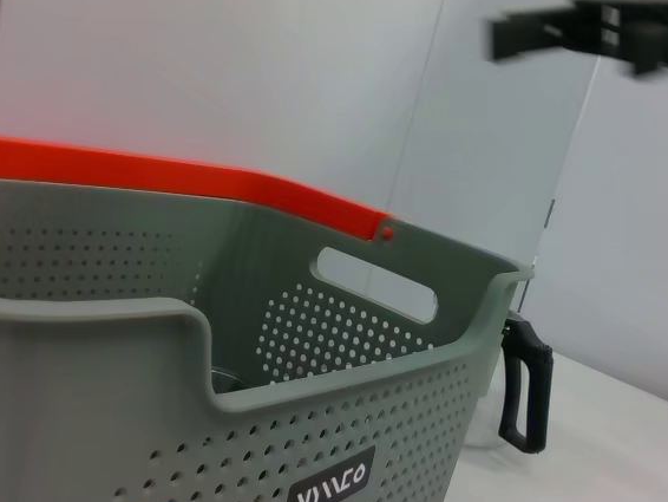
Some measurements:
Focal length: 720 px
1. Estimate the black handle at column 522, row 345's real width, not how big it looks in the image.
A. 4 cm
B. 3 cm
A.
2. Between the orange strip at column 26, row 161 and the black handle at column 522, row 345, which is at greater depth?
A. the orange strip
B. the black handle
B.
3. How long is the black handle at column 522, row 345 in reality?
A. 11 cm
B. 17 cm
A.
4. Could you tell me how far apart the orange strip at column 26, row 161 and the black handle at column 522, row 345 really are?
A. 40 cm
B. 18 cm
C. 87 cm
A.
